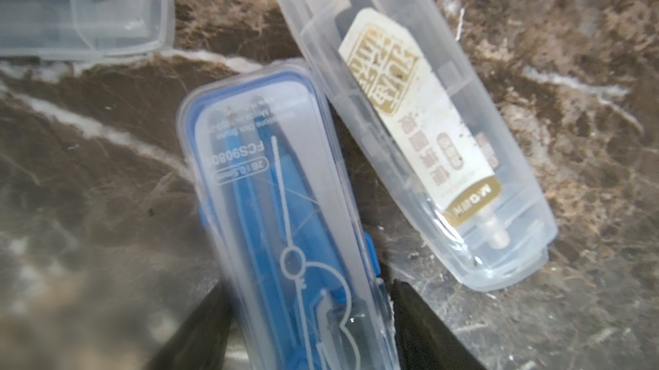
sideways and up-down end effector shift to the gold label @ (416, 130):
35 millimetres to the right, then 60 millimetres up
